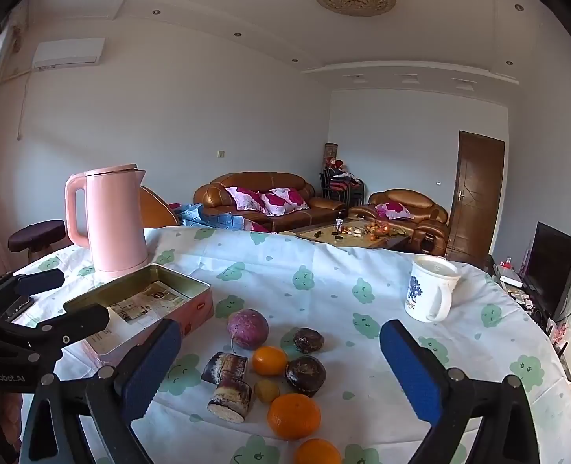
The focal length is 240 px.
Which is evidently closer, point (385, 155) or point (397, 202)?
point (397, 202)

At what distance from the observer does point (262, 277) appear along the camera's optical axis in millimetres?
472

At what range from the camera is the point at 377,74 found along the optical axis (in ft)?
10.707

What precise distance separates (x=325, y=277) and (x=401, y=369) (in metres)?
0.399

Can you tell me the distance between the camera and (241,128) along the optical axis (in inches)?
123.02

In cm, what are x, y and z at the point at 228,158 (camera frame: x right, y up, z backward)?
(-75.9, 99.3, -308.1)

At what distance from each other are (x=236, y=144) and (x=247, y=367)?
3.252 m

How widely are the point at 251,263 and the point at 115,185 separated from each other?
0.330 m

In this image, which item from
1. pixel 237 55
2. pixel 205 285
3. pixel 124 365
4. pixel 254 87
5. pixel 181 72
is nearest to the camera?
pixel 124 365

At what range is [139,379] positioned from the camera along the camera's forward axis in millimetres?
63

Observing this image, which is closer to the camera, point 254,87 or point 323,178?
point 254,87

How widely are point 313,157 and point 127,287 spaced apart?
14.570 feet

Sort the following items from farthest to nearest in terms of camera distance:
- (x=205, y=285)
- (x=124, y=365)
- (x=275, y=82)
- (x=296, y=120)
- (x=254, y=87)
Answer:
1. (x=296, y=120)
2. (x=275, y=82)
3. (x=254, y=87)
4. (x=205, y=285)
5. (x=124, y=365)

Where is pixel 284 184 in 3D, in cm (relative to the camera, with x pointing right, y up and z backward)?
(-0.7, 71.4, -356.5)

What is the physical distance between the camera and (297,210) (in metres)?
3.178

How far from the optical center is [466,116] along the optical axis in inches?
115.43

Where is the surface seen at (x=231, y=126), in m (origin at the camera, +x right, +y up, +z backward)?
(-0.712, 1.439, -2.996)

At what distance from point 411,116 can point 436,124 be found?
1.569ft

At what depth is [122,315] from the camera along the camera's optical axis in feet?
0.976

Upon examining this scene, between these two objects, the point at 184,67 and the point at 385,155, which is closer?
the point at 184,67

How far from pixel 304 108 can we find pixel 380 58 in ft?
5.550

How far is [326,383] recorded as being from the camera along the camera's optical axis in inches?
8.98

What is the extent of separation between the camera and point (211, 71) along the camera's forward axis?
2.525 metres
